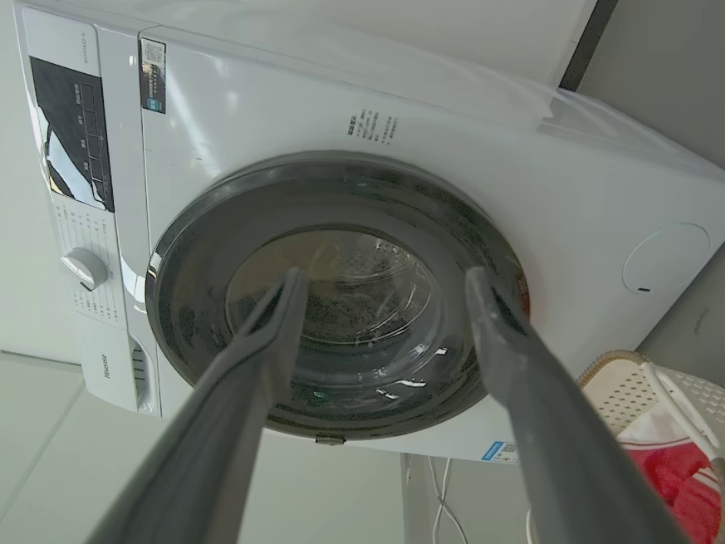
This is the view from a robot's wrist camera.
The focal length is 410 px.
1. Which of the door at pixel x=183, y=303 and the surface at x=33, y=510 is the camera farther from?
surface at x=33, y=510
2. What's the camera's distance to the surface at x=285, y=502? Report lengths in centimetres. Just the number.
132.0
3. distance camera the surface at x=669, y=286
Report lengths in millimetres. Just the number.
525
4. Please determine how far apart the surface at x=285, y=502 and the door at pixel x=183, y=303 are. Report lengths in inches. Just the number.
41.9
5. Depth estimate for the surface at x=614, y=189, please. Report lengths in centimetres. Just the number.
44.3
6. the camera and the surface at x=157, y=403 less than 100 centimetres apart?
yes
